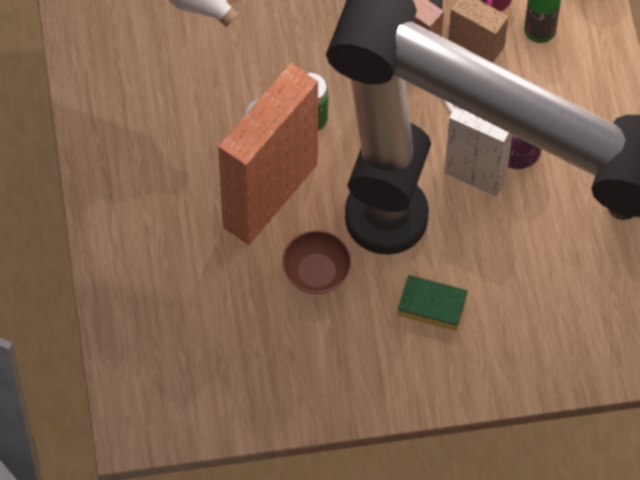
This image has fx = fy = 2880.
- How far does the box at (477,152) lie from the point of view of this shot?
- Approximately 470 cm
- Depth to the bowl at (317,261), please.
- Approximately 474 cm
- In this picture, how far from the camera is the spot at (106,307)?
- Approximately 470 cm
- What distance is there between the sponge at (432,302) and the spot at (516,132)?
- Approximately 51 cm
- The bowl at (317,261) to the box at (477,152), how far?
- Approximately 32 cm
- I want to know how far the sponge at (432,302) is from the camera.
- Approximately 468 cm
- what depth is the spot at (432,103) at
- Approximately 488 cm
- Could you estimate how far the spot at (443,78) is from the camera?
- Approximately 423 cm
